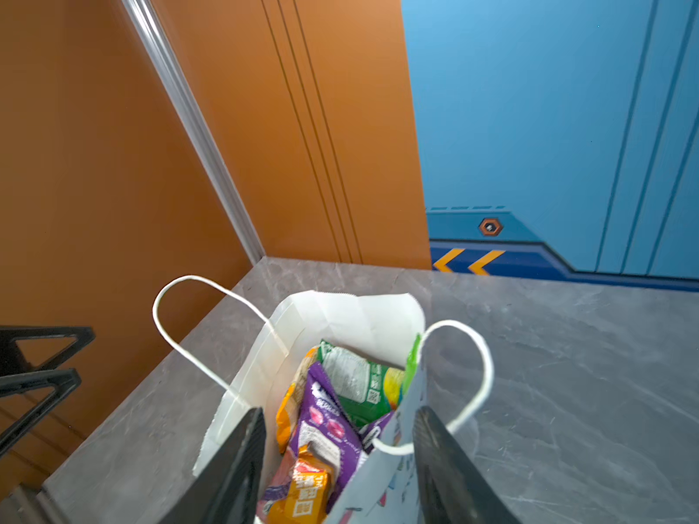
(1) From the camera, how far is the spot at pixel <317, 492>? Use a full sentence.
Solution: Along the camera's viewing axis, the spot at pixel <317, 492> is 25.7 cm out.
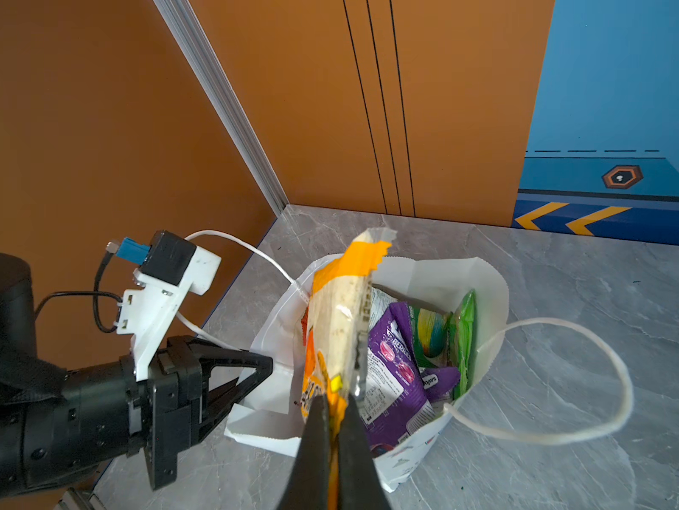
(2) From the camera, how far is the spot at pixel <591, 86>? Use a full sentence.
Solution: Along the camera's viewing axis, the spot at pixel <591, 86> is 39.3 cm out.
